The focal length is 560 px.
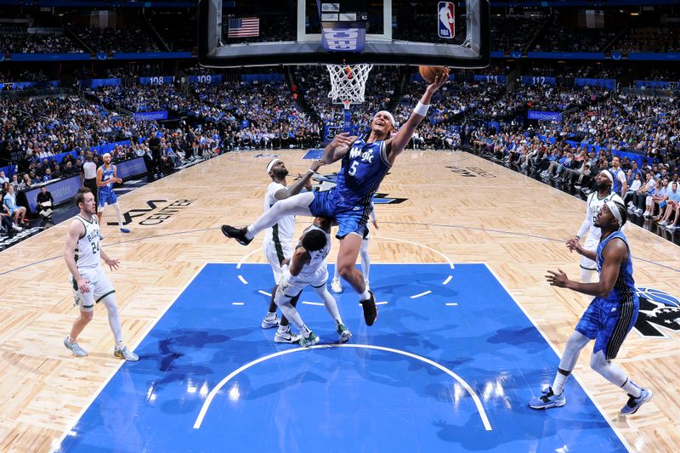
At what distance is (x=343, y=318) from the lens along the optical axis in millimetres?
7145

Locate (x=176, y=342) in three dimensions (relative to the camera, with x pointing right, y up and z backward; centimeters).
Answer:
(-187, -133, -645)

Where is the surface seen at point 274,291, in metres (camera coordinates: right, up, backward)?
(-0.78, -0.78, -6.71)

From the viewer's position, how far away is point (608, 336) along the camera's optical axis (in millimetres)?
4625

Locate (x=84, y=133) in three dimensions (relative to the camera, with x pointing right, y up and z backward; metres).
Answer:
(-10.56, 3.87, -23.34)

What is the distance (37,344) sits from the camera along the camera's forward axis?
6.40 meters

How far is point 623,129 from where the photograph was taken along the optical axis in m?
24.3

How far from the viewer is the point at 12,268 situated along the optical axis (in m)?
9.23

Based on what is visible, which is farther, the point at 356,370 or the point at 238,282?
the point at 238,282

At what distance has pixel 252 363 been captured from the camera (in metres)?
5.93

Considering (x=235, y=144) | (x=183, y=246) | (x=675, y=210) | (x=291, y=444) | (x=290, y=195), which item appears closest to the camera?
(x=291, y=444)

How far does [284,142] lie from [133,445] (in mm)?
27662

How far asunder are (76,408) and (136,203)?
1066 cm

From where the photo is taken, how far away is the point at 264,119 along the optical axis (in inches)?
1380

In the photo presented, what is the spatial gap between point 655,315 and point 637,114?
23.6 meters

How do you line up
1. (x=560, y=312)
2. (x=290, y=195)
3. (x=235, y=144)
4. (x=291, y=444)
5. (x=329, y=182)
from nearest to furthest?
(x=291, y=444), (x=290, y=195), (x=560, y=312), (x=329, y=182), (x=235, y=144)

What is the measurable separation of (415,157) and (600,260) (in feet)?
72.0

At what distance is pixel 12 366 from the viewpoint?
19.4 feet

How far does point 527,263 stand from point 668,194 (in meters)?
5.44

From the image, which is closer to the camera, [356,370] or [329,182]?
[356,370]

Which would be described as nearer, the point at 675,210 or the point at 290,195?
the point at 290,195

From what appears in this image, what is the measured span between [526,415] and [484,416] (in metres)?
0.37

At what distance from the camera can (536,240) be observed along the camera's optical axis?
1112 centimetres
